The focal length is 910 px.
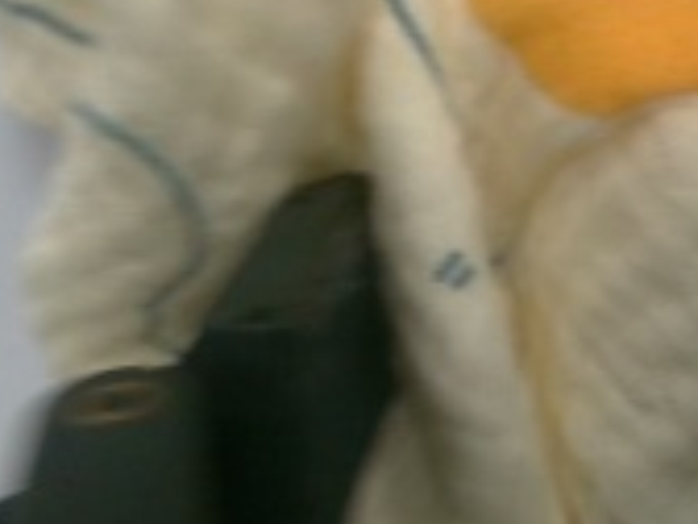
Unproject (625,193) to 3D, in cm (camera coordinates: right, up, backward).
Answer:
(2.9, 0.7, -9.2)

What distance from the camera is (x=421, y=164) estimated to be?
0.326ft

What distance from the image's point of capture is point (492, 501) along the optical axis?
9.5 cm

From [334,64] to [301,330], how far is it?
3.9cm

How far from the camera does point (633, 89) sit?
0.092m

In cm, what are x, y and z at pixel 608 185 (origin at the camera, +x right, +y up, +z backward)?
(2.8, 0.8, -9.4)

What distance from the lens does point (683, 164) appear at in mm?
88

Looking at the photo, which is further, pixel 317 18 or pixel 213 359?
pixel 317 18

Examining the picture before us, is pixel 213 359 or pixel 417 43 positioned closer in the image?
pixel 213 359

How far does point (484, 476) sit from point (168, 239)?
4.3cm

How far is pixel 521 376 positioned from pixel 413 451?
14mm

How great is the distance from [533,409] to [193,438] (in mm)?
41

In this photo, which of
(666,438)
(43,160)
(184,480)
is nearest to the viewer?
(184,480)

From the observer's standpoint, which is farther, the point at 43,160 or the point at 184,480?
the point at 43,160

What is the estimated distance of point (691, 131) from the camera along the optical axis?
0.089m

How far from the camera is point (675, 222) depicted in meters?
0.089

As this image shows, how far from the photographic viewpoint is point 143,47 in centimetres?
10.2

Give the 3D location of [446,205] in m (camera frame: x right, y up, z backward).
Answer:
(0.011, 0.006, -0.098)

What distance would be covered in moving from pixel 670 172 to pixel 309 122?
4.1 centimetres

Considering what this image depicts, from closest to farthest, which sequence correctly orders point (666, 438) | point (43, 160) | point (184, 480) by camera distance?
point (184, 480) < point (666, 438) < point (43, 160)

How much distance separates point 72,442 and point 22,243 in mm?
47

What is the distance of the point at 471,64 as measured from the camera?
101mm

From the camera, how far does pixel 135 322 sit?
10.5 centimetres
